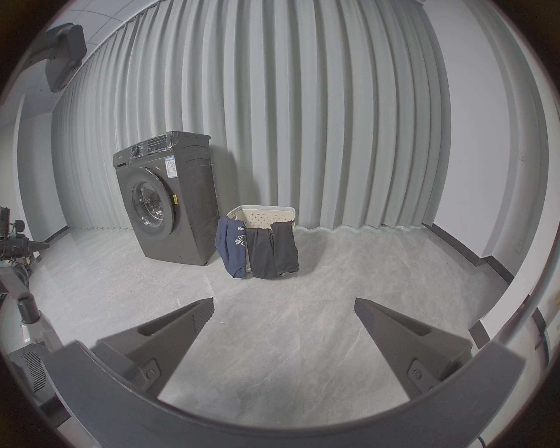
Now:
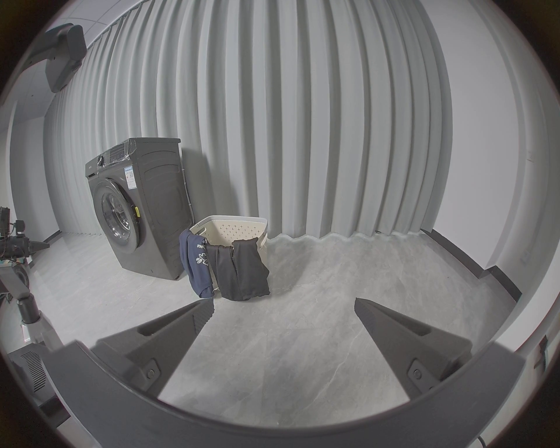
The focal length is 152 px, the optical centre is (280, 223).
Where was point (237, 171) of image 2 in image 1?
[261, 168]
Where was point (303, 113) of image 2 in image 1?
[321, 118]
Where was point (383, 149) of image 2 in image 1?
[388, 150]
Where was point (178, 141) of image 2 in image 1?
[209, 138]
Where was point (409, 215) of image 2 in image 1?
[412, 209]
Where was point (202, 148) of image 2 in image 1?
[227, 146]
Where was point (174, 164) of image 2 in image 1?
[205, 159]
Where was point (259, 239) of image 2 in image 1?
[292, 222]
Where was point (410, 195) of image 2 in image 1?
[412, 192]
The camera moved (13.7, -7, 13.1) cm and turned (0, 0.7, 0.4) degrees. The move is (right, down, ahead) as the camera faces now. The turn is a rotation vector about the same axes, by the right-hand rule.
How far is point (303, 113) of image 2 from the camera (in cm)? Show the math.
Match in image 1: (321, 118)
Lens distortion: too large to triangulate
Depth ≈ 85.5 cm
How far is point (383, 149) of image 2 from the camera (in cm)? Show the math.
Match in image 1: (388, 150)
Lens distortion: too large to triangulate
Depth ≈ 91.5 cm
